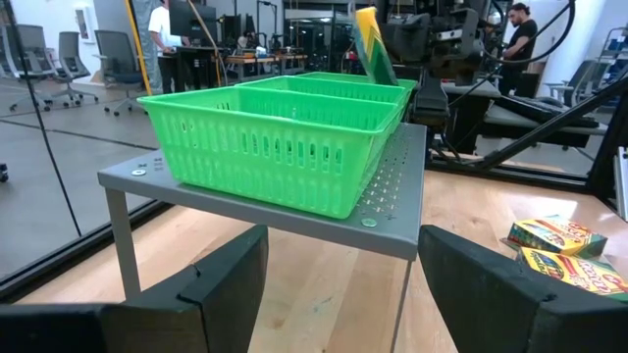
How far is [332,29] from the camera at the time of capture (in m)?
4.560

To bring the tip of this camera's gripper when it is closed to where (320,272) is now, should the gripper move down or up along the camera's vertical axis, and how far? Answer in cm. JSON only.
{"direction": "down", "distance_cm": 9.0}

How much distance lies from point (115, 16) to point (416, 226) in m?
6.062

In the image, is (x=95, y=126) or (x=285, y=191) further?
(x=95, y=126)

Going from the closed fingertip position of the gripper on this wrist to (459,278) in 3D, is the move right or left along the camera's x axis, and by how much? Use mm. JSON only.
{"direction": "right", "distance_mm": 27}

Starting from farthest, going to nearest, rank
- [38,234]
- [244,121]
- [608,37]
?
[608,37], [38,234], [244,121]

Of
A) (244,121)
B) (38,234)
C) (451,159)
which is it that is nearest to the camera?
(244,121)

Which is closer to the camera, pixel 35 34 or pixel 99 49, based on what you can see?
pixel 35 34

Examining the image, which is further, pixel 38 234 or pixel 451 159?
pixel 38 234

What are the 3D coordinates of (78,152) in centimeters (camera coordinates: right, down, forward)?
(-231.4, -26.6, 306.1)

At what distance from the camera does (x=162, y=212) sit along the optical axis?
49.6 cm

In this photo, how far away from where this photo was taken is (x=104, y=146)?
325.4cm

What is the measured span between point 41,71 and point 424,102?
210.71 inches

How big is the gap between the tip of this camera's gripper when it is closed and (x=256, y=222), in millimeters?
104

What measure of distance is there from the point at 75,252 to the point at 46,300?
6.6 cm

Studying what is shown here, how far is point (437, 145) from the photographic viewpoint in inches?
32.01

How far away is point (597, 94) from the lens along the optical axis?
0.643m

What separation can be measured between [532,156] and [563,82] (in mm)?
4465

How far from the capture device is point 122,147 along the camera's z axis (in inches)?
128.16

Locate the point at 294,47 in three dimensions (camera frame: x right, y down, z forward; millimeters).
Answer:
(-320, -1949, 4664)

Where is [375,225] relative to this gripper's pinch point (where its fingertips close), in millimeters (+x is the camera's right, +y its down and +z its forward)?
(24, 8, 77)

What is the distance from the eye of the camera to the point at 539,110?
1.012 m

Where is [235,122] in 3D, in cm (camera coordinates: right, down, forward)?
(-4.4, -3.1, 17.2)

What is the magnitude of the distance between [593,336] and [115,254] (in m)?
0.455

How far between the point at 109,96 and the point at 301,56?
3.186 meters

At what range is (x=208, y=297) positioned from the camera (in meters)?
0.060

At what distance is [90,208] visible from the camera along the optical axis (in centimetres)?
210.5
